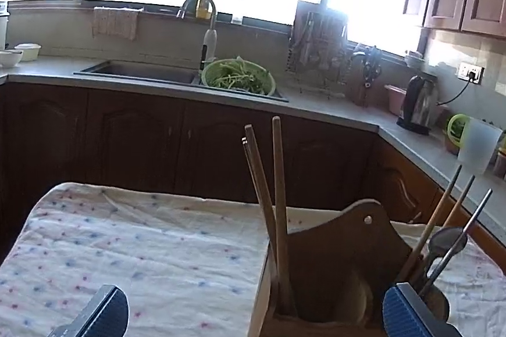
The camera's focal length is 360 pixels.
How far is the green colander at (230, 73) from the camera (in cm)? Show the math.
True size ≈ 30.0 cm
Edge pixels: (204, 69), (275, 80)
Size in pixels = √((275 − 204)² + (80 − 69)²) = 72 px
Depth = focal length × true size / size in pixels = 360 × 30.0 / 72 = 150.0 cm
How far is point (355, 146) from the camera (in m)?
1.300
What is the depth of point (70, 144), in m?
1.204
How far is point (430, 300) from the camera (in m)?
0.258
